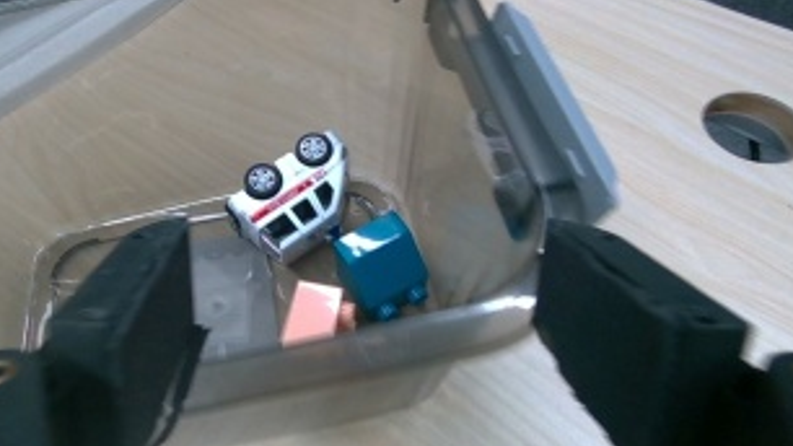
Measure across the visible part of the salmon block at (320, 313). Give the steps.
Real span ≈ 2.7 cm
Edges: (288, 313), (353, 313)
Span in the image = 353 - 288 = 65 px
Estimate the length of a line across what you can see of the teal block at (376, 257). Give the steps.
Real span ≈ 4.1 cm
Edges: (359, 225), (402, 305)
Span in the image = √((402 - 359)² + (305 - 225)²) = 91 px
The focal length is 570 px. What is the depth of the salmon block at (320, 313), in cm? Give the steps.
Depth = focal length · real span / span in the image = 570 · 2.7 / 65 = 23.7 cm
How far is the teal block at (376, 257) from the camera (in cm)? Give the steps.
Depth = focal length · real span / span in the image = 570 · 4.1 / 91 = 25.7 cm
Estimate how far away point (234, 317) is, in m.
0.267
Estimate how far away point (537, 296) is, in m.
0.114
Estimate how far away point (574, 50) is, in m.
0.340
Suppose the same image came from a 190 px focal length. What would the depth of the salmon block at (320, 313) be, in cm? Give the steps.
Depth = focal length · real span / span in the image = 190 · 2.7 / 65 = 7.9 cm
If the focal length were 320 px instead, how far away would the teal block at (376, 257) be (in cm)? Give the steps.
Depth = focal length · real span / span in the image = 320 · 4.1 / 91 = 14.4 cm
